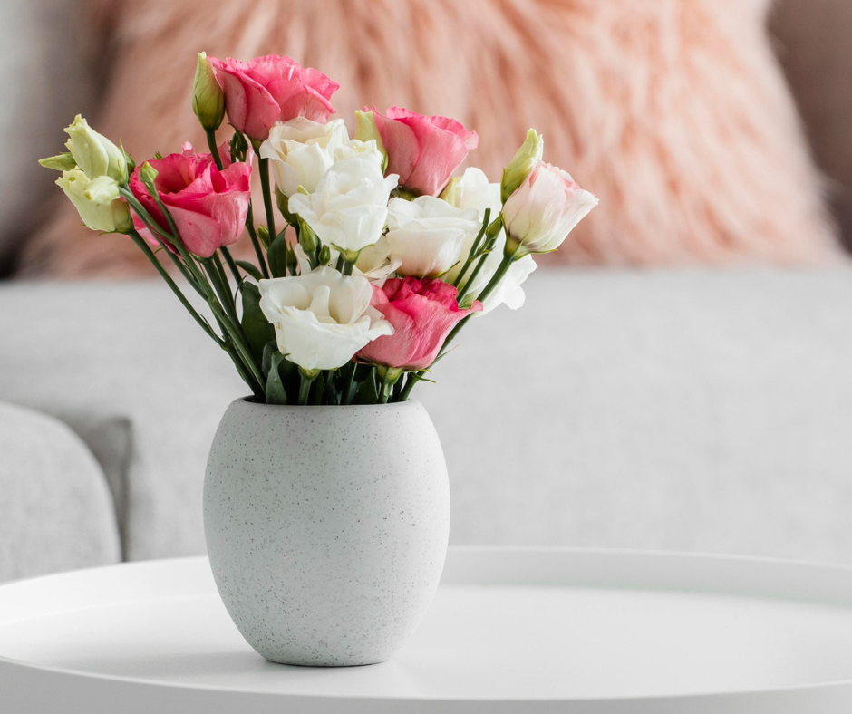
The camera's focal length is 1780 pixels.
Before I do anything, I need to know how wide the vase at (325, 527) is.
12.4 centimeters.
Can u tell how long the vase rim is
9.9 centimeters.
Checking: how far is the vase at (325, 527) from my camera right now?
88.6 centimeters.
